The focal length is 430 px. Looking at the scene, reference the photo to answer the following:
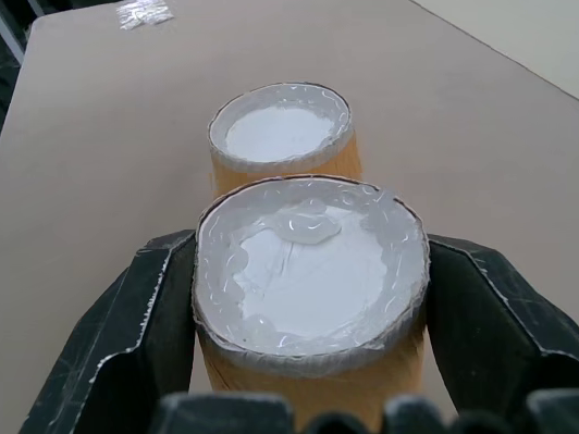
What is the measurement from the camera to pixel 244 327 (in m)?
0.081

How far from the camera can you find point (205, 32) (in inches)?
17.14

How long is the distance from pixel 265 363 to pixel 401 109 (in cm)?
25.5

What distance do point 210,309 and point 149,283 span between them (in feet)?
0.054

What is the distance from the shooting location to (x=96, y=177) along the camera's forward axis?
0.284 metres

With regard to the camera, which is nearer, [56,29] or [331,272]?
[331,272]

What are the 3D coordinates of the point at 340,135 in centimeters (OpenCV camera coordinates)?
(1.5, -2.4, 12.8)

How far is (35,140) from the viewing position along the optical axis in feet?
1.072

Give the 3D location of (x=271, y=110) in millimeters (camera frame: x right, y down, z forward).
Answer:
(-6, -37, 151)

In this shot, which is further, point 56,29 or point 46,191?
point 56,29

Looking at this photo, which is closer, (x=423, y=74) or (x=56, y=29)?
(x=423, y=74)

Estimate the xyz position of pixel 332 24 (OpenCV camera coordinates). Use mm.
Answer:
(41, -182, 409)

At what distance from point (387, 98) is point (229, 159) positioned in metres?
0.207

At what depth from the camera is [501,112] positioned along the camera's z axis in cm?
27.8

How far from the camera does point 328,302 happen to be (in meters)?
0.085

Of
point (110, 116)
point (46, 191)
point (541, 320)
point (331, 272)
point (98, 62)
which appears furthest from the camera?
point (98, 62)

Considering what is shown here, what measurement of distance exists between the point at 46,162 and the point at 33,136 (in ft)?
0.149

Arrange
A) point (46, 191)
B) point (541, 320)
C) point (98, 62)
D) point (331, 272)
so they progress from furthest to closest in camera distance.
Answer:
point (98, 62)
point (46, 191)
point (331, 272)
point (541, 320)

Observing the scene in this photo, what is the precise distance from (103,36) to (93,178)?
0.849 ft

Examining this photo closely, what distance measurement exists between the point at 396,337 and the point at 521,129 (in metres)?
0.233

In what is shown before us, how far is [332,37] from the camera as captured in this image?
0.387 metres

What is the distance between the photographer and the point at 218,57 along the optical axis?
389 mm

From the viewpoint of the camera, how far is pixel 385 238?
96mm
